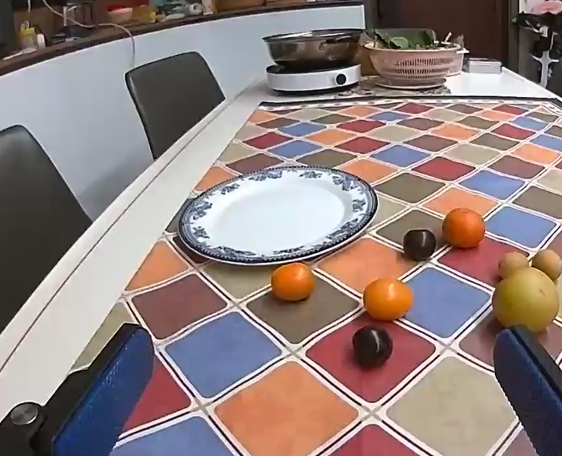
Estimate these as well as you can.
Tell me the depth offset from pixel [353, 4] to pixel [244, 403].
-65.2 inches.

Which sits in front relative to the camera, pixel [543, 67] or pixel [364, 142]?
Pixel [364, 142].

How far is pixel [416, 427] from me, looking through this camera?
8.4 inches.

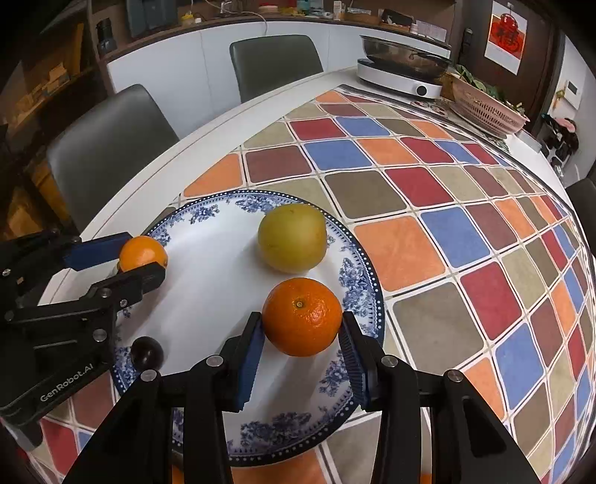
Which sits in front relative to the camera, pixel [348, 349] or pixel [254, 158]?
Pixel [348, 349].

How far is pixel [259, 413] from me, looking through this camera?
4.5 inches.

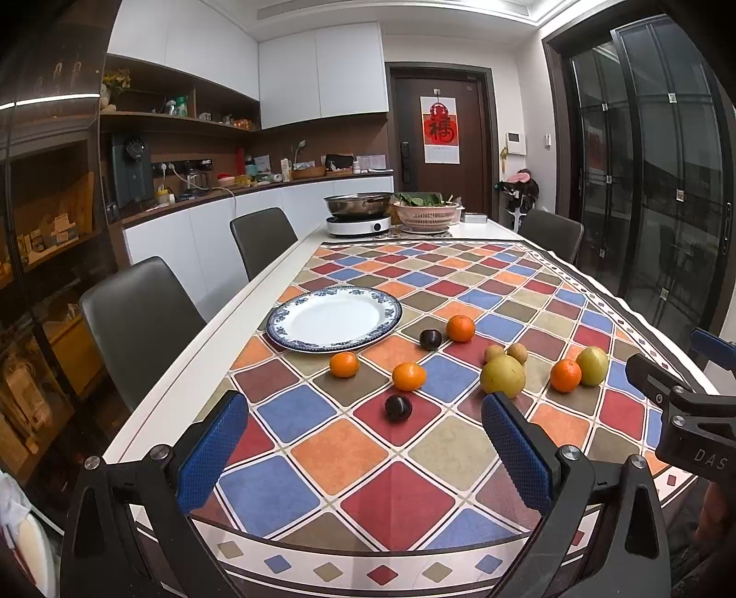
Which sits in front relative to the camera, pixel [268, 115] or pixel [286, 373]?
Pixel [286, 373].

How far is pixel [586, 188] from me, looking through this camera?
55.3 inches.

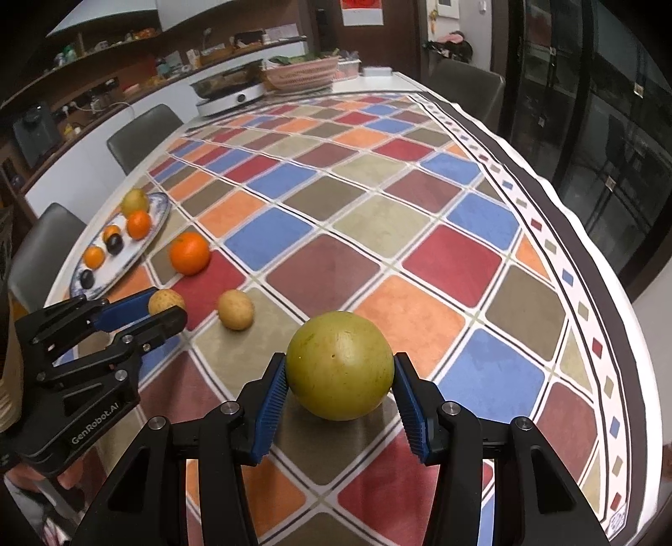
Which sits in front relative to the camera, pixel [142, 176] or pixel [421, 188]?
Pixel [421, 188].

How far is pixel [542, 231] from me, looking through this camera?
8.1 inches.

